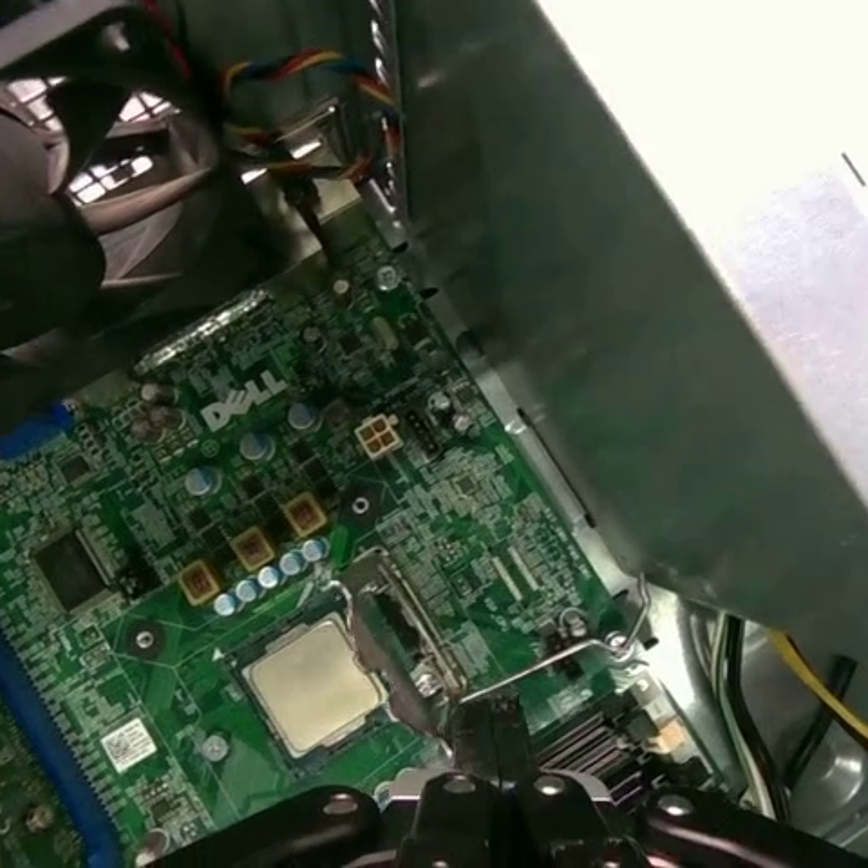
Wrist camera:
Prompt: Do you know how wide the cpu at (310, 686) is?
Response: 1.2 inches, roughly.

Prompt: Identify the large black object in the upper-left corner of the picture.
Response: It is a cooling fan with dark blades in a black frame.

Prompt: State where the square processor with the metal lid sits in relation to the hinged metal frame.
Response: It sits in the socket just to the left of the raised metal frame.

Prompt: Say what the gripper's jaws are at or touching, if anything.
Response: The gripper's jaw tips are at the metal retention frame and lever of the processor socket.

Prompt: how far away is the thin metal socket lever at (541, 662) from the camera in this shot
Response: About 8.4 inches from the camera.

